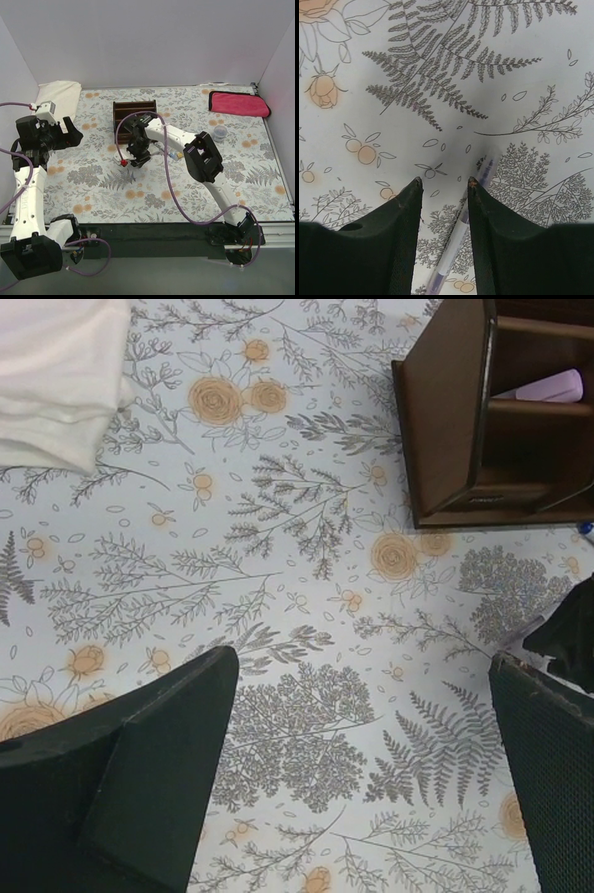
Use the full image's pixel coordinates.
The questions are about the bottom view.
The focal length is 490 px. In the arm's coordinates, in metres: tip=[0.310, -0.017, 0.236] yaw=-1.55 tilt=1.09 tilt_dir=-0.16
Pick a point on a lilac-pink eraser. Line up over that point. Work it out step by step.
Lilac-pink eraser: at (541, 388)
Going straight down, the gripper lands at: (265, 678)
Gap right in the image: about 0.175 m
Gap up in the image: about 0.205 m
Image right, in the arm's axes = (cos(yaw), sin(yaw)) = (cos(-1.55), sin(-1.55)) = (0.021, -1.000)
Image up, in the arm's axes = (-sin(yaw), cos(yaw)) = (1.000, 0.021)
Move = gap right * image right + gap up * image up = 0.175 * (0.021, -1.000) + 0.205 * (1.000, 0.021) = (0.209, -0.171) m
Target = tip + move = (0.310, -0.017) + (0.209, -0.171) = (0.519, -0.188) m
Length of the move = sqrt(0.209^2 + (-0.171)^2) = 0.270 m
Lined up to begin with (within 0.02 m)? 0.270 >= 0.02, so no
